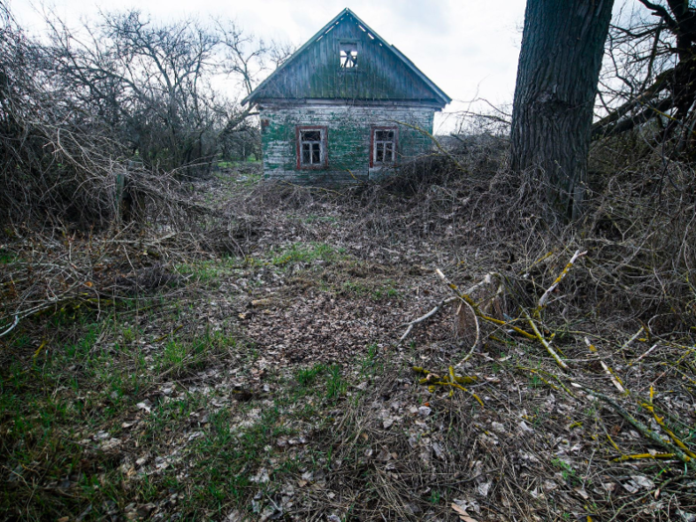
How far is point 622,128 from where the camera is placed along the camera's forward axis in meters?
6.25

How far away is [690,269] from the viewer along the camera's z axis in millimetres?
3359

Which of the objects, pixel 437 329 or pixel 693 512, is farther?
pixel 437 329

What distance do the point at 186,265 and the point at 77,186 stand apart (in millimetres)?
2237

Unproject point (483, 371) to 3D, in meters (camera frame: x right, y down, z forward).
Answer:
(1.22, 0.99, 3.08)

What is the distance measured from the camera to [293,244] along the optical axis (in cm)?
691

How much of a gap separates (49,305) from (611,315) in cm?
608

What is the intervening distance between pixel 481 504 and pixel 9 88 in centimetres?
732

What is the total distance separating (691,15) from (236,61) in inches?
1042

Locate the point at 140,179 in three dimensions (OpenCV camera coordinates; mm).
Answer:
(-3432, -1350, 5660)

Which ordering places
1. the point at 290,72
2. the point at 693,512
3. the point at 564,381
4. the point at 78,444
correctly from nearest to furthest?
the point at 693,512, the point at 78,444, the point at 564,381, the point at 290,72

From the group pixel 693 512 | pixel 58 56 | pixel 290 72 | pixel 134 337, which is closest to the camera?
pixel 693 512

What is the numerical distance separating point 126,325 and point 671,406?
5085 millimetres

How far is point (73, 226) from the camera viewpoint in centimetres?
541

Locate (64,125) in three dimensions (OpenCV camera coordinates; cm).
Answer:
(-436, -208, 525)

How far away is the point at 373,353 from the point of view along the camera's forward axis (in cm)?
341

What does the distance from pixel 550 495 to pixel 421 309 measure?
240 centimetres

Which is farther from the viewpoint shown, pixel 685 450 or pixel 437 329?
pixel 437 329

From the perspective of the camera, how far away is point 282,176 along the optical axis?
12.8m

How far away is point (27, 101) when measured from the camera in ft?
16.2

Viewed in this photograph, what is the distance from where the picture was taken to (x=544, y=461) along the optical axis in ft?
7.27

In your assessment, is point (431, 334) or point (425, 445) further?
point (431, 334)

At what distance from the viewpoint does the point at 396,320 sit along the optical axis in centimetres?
408
